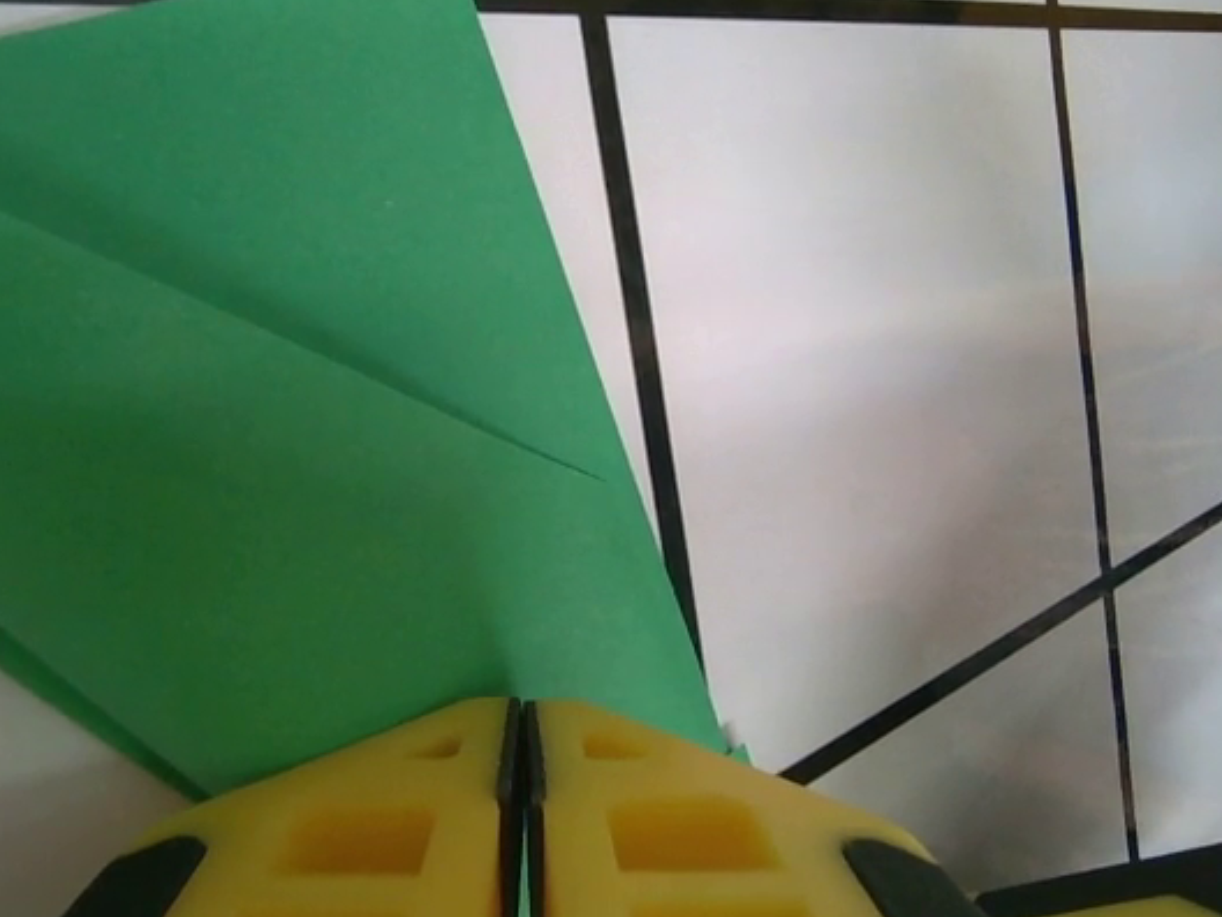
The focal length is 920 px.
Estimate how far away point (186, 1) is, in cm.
7.8
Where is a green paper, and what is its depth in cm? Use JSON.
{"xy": [186, 244], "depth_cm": 7.7}
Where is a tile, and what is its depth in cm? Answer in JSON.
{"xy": [850, 197], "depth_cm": 12.6}
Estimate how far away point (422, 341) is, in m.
0.089
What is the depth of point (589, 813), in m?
0.068
